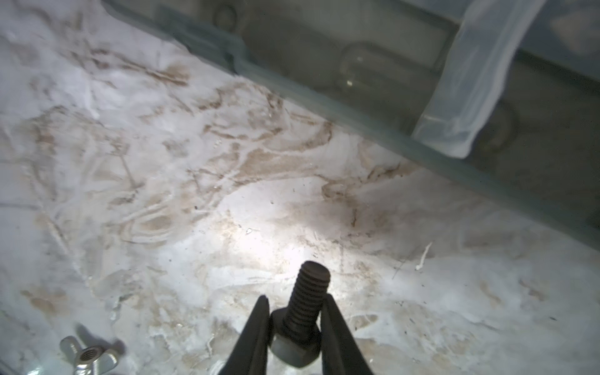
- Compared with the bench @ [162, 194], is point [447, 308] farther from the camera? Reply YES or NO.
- NO
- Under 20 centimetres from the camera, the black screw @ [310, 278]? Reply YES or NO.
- YES
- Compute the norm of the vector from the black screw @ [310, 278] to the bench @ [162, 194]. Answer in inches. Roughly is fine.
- About 5 inches, straight-line.
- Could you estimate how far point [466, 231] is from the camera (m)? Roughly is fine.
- Its depth is about 0.12 metres.
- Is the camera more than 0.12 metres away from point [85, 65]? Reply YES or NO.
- YES
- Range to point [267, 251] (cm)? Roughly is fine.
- Maybe 14 centimetres.
